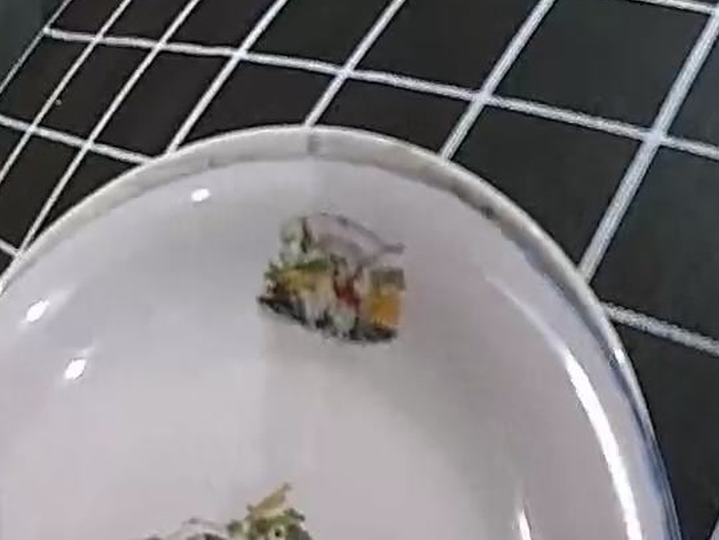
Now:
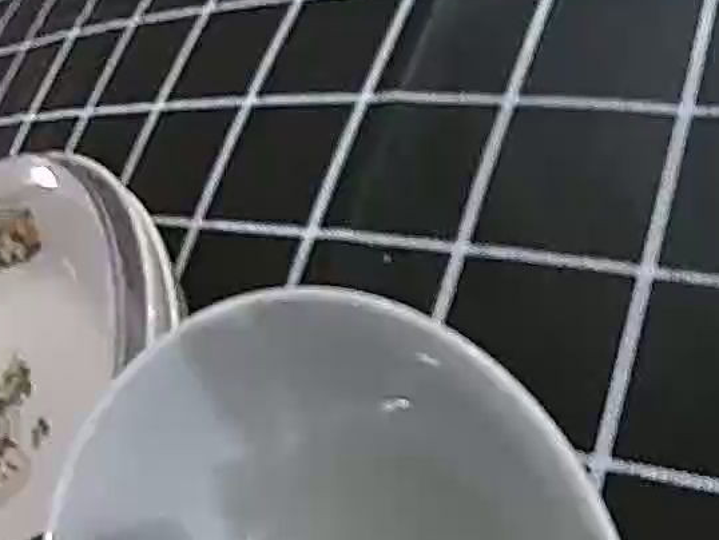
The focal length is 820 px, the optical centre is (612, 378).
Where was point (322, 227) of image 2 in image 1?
out of view
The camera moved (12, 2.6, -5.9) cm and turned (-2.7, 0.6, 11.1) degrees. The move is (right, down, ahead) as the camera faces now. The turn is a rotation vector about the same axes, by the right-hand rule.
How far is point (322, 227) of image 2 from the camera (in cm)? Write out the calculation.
Same point in image 1: out of view, so can't triangulate
Estimated depth ≈ 22.3 cm
